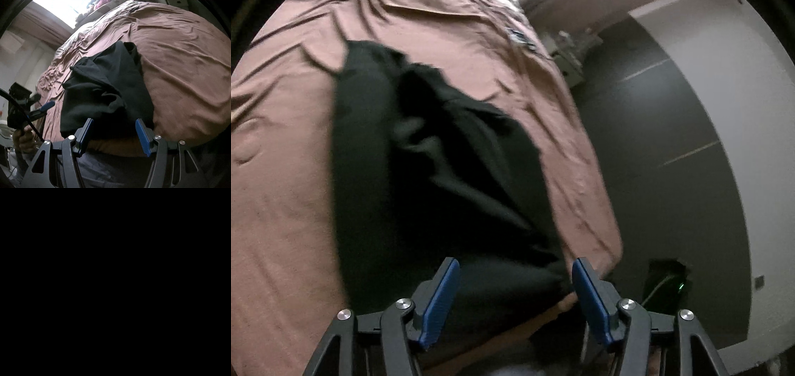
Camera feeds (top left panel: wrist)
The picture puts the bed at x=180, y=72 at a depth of 15.7cm.
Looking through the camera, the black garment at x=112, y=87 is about 19.4cm away.
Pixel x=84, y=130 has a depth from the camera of 8.8cm.
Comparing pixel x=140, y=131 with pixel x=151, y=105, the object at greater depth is pixel x=151, y=105.
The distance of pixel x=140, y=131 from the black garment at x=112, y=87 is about 12.0cm.
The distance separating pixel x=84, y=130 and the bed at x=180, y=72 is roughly 20.6cm.
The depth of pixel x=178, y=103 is 14.3cm.
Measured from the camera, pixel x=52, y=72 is 85.2cm away.
